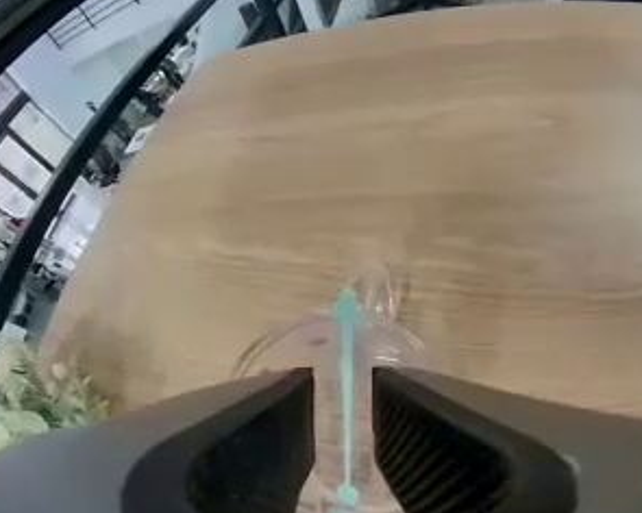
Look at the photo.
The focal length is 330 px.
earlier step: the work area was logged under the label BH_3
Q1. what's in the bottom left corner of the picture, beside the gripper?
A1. it looks like some pale green leaves, maybe from a plant.

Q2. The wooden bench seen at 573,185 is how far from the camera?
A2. 19.5 centimetres

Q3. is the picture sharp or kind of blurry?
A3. a bit blurry and low-res

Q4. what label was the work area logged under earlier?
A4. it was logged under BH_3.

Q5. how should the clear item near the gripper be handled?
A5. gently, without squeezing too hard

